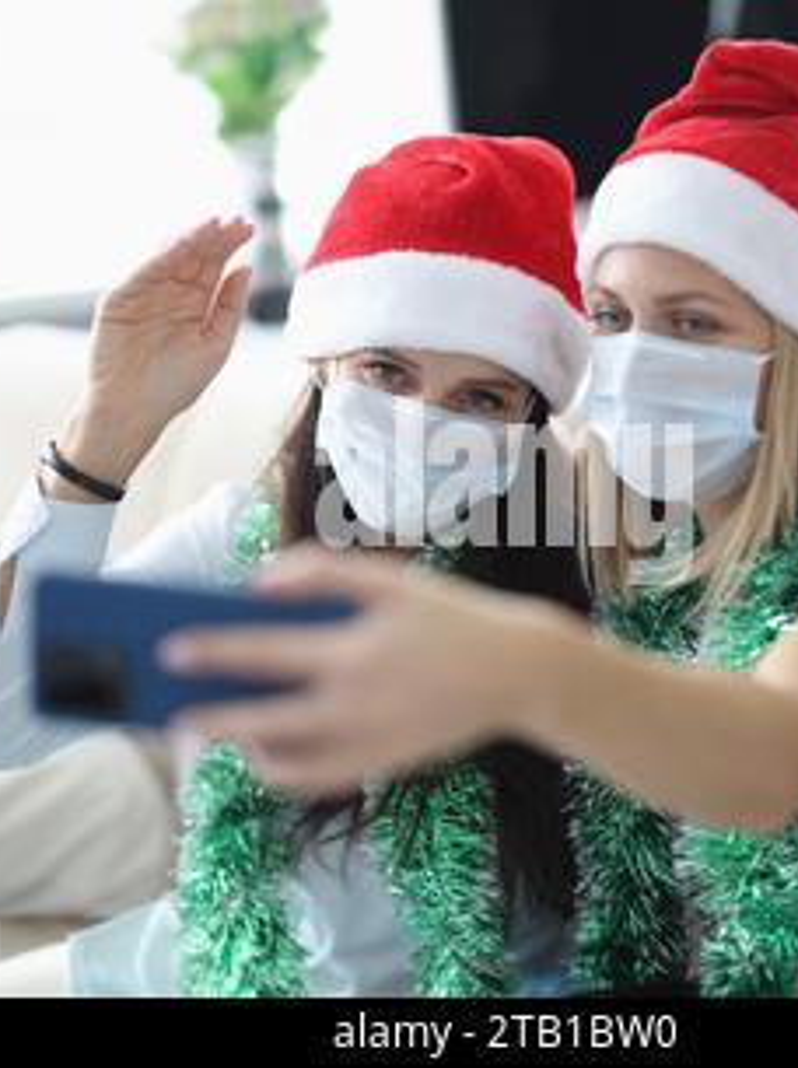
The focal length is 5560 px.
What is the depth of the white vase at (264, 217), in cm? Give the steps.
Edge pixels: (252, 134), (274, 325)
Real span: about 25.8 cm
Span in pixels = sqrt((274 - 252)^2 + (325 - 134)^2) = 192 px
Distance from the camera = focal length * real span / span in pixels = 5560 * 25.8 / 192 = 747.1 cm
